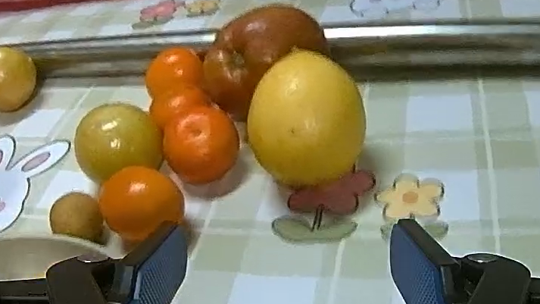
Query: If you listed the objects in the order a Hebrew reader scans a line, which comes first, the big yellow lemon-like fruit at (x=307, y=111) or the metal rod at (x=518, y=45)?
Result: The metal rod
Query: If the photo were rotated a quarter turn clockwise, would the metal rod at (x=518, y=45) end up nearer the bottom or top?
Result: Bottom
